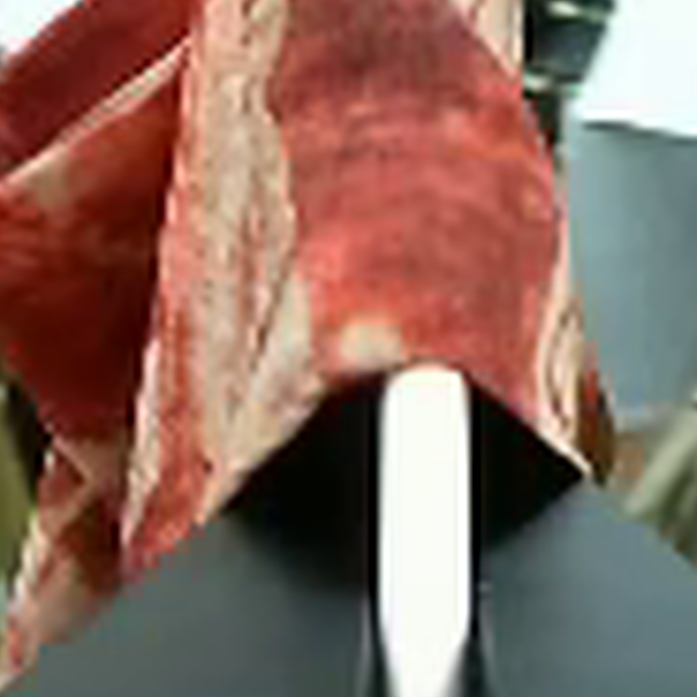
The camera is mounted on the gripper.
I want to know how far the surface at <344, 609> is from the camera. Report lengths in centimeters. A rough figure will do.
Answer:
12 cm
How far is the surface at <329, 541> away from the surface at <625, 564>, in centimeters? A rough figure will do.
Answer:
2 cm
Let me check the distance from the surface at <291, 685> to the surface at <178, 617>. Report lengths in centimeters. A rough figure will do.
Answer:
1 cm
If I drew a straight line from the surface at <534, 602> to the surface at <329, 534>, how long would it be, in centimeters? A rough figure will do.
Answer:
2 cm
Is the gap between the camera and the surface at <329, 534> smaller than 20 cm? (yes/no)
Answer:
yes
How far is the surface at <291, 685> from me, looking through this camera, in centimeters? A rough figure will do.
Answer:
11 cm
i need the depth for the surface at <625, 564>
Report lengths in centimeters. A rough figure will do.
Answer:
12 cm
